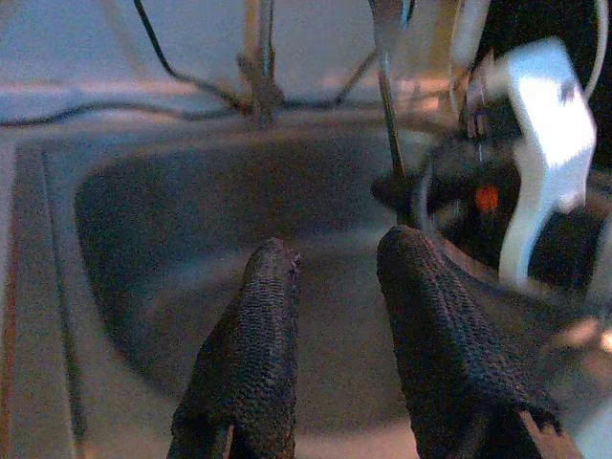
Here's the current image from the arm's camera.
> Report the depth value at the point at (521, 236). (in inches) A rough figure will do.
About 7in from the camera.
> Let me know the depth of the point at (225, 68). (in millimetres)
The point at (225, 68) sits about 477mm away.
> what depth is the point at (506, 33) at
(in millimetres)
About 495mm.
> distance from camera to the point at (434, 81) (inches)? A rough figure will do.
Close to 27in.
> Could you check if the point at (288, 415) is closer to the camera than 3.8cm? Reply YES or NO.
NO
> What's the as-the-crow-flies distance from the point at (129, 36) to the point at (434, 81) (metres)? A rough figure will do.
About 0.50m apart.
